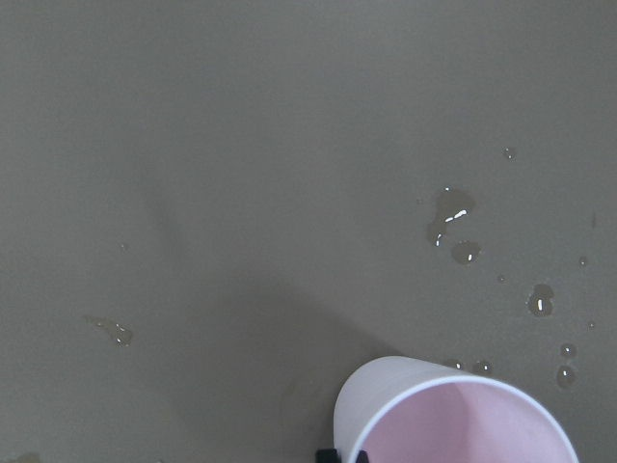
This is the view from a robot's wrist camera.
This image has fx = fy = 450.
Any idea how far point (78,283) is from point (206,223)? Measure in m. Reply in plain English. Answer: I get 0.06 m.
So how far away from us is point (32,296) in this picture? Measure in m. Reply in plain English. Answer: I'd estimate 0.20 m.
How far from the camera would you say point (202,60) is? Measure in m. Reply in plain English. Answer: Close to 0.20 m.
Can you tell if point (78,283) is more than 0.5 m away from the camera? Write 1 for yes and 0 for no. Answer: 0
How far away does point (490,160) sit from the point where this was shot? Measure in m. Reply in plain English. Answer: Close to 0.22 m.
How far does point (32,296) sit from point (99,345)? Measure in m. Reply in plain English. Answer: Best guess: 0.04 m.
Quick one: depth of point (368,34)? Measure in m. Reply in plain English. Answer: 0.21 m from the camera.
